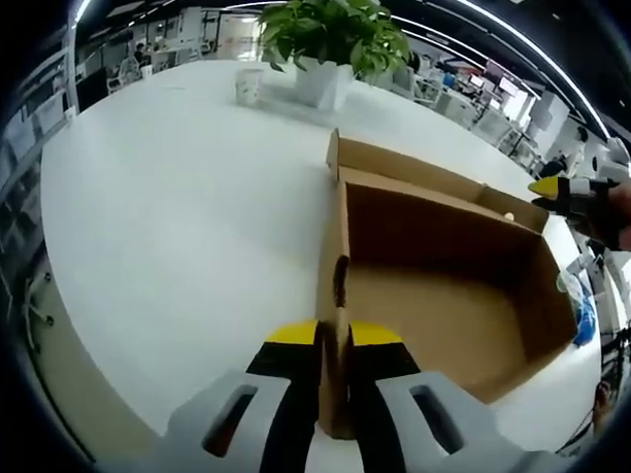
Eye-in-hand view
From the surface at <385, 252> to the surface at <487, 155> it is 74.8 cm.
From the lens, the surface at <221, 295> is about 17.2 cm away.
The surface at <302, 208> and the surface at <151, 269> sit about 18.0 cm from each other.
